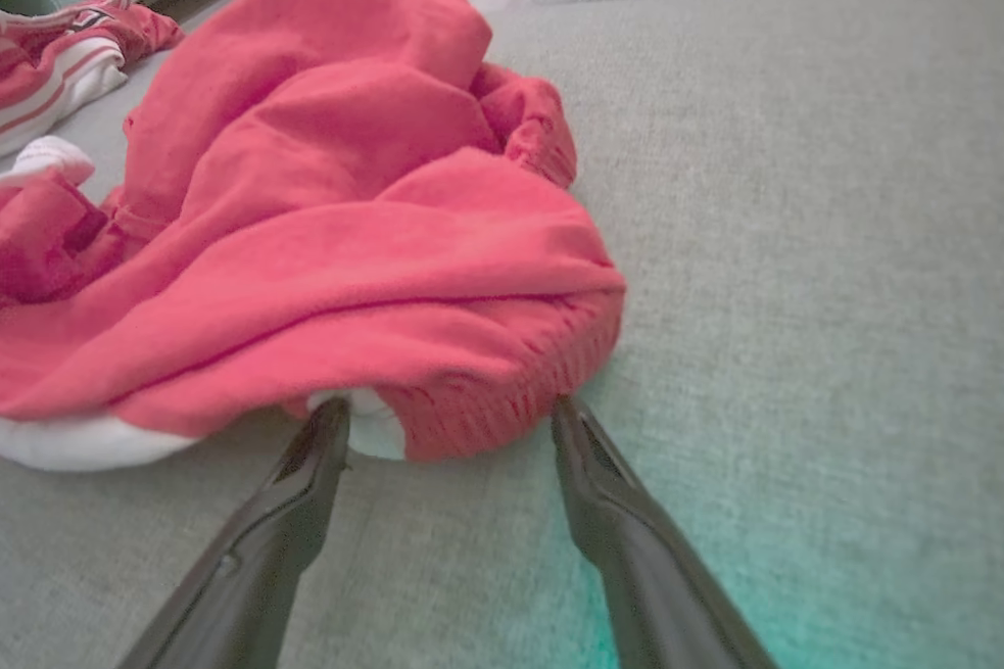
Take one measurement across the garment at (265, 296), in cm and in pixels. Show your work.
Real span ≈ 16.1 cm
Opposite edges: (29, 464), (556, 92)
Span in pixels = √((556 - 29)² + (464 - 92)²) = 645 px
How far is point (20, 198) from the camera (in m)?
0.14
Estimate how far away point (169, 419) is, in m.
0.10
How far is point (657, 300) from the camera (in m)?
0.12
